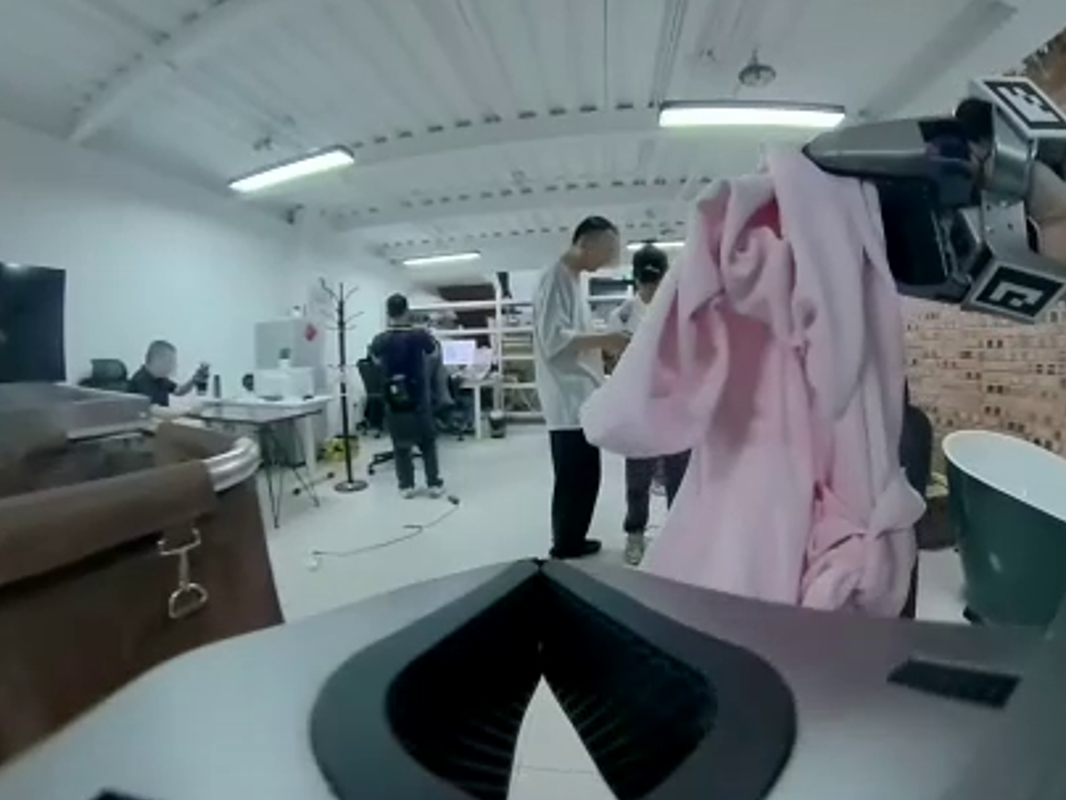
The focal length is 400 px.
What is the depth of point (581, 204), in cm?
431.3
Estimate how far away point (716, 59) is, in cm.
204.6
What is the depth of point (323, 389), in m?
3.41
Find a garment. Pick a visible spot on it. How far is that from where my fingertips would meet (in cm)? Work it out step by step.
Where the fingertips would meet: at (569, 537), depth ≈ 11.0 cm
Garment: at (568, 376), depth ≈ 174.5 cm
Forward = object depth - fingertip depth = 174.5 - 11.0 = 163.5 cm
Right of the fingertips ≈ 10.9 cm
Down from the fingertips ≈ 4.1 cm
Distance = √(forward² + right² + down²) = √(163.5² + 10.9² + 4.1²) = 163.9 cm
